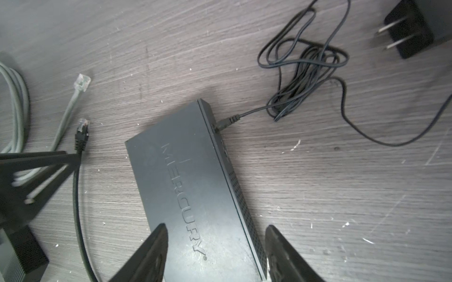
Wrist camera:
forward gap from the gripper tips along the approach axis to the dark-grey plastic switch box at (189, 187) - 5.8 cm
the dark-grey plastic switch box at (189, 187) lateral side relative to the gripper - Left
